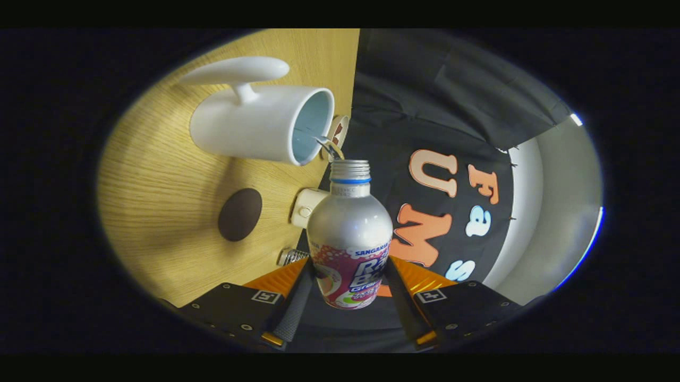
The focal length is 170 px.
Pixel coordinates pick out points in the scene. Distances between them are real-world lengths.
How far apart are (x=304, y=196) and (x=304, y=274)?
328mm

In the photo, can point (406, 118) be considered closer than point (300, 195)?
No

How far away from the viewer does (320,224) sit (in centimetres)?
10.5

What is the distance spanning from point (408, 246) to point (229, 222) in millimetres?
763

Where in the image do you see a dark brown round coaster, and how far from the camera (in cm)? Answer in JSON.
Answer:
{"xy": [240, 214], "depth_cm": 20.6}

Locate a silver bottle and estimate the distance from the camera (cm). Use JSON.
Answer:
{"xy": [349, 228], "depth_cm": 9.8}

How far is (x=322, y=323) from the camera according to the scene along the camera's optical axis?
0.703 meters

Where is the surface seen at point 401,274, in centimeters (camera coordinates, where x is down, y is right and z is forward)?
(5.8, 3.8, 10.2)

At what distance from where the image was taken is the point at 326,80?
29.1 centimetres

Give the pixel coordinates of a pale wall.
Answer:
(552, 211)

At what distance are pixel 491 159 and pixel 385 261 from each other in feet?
3.704

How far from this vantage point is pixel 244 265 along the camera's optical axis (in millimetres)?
245

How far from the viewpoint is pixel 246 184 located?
19.9cm

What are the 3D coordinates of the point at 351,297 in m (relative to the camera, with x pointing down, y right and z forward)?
(0.092, 0.005, 0.119)

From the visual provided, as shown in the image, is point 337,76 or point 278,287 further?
point 337,76

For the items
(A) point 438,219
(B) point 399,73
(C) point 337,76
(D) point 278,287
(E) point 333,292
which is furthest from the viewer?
(A) point 438,219

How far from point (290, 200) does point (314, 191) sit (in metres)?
0.071

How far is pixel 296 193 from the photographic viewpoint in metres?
0.420

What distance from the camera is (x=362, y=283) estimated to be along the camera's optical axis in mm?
113

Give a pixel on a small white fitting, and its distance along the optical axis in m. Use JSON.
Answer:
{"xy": [305, 207], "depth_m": 0.419}

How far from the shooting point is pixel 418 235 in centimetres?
76.2

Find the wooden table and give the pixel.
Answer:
[159,175]

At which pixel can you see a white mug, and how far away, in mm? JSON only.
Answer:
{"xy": [261, 124], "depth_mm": 81}
